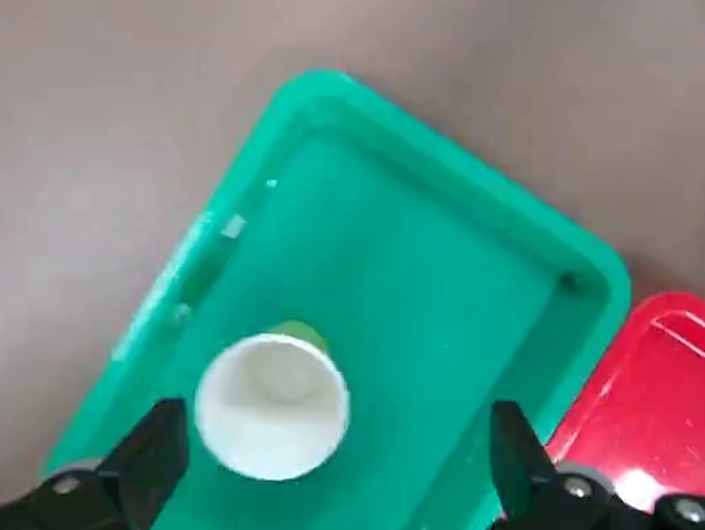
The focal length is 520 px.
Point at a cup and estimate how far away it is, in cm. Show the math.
Position in the image: (291, 438)
Opposite edges: (204, 445), (338, 370)
Size in the image = sqrt((338 - 204)^2 + (445 - 370)^2) = 154 px
True size: about 7.5 cm
Depth = focal length * true size / size in the image = 520 * 7.5 / 154 = 25.3 cm
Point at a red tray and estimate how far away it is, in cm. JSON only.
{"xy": [684, 406], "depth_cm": 36.3}
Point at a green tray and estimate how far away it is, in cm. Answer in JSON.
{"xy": [454, 296], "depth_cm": 35.6}
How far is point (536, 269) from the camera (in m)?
0.358
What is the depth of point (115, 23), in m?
0.340
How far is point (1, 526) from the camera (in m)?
0.093
